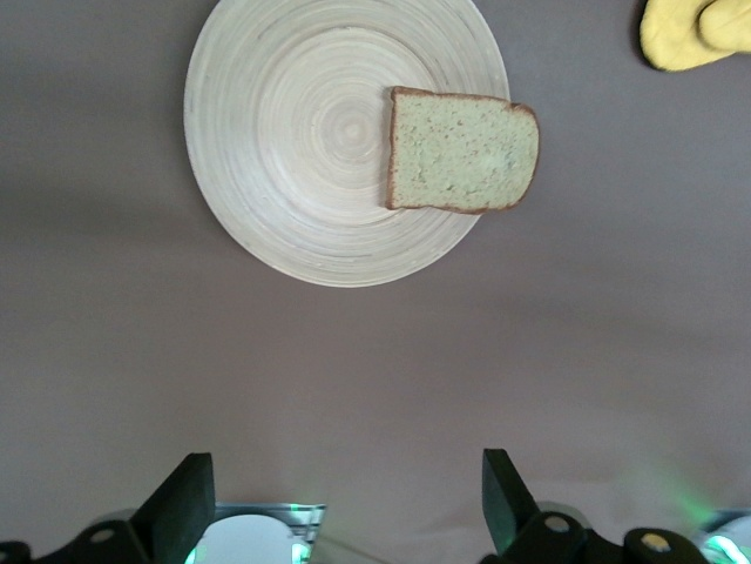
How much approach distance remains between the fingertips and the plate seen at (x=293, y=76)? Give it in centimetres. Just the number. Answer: 26.8
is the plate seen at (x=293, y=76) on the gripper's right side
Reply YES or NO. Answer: NO
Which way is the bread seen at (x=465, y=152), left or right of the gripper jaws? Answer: right
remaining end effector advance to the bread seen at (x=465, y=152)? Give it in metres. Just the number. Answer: 0.288
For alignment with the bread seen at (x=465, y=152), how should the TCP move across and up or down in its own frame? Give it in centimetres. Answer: 9.3 to the right / 16.7 up
